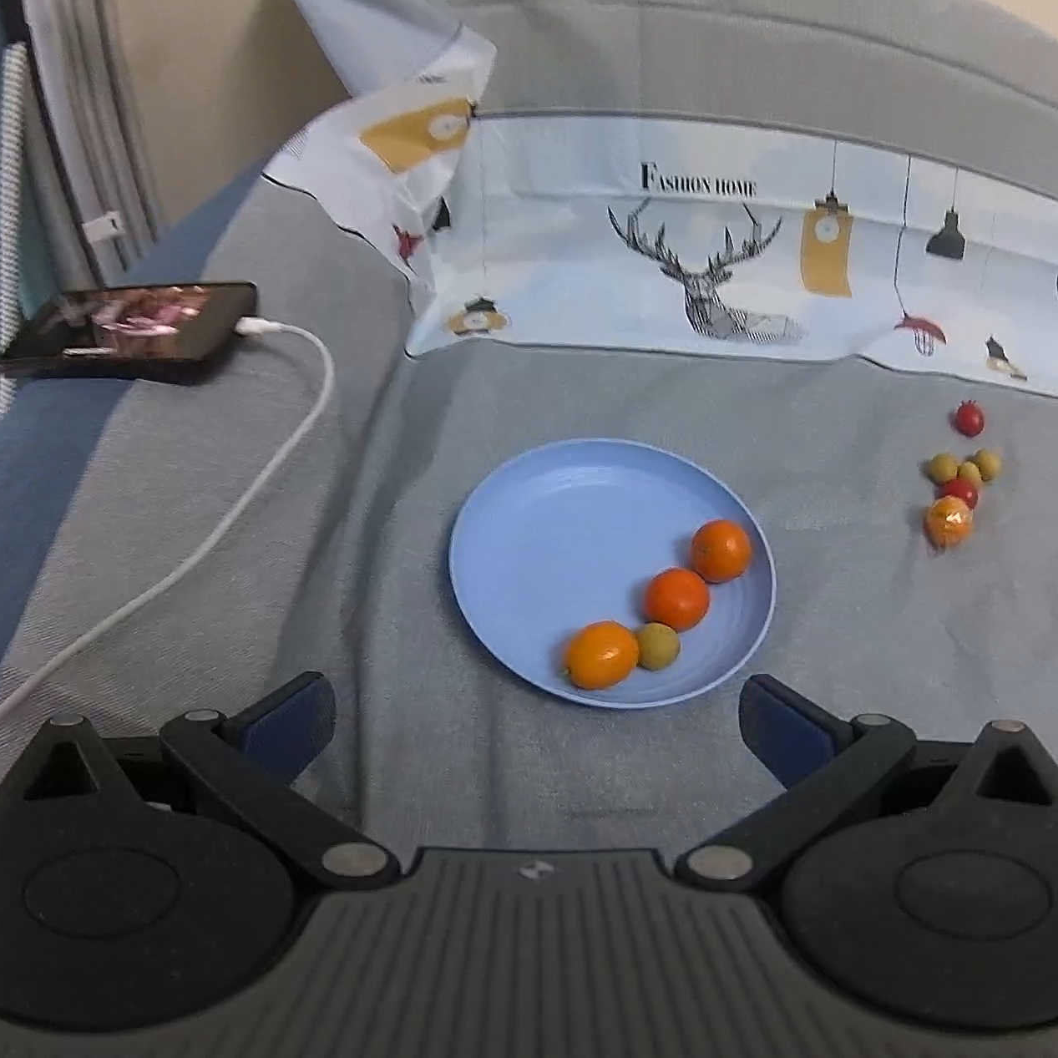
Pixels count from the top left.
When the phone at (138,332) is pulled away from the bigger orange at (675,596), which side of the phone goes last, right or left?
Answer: Right
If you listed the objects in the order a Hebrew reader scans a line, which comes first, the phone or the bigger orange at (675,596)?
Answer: The bigger orange
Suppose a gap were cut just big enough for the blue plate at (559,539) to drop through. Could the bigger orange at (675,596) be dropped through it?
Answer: Yes
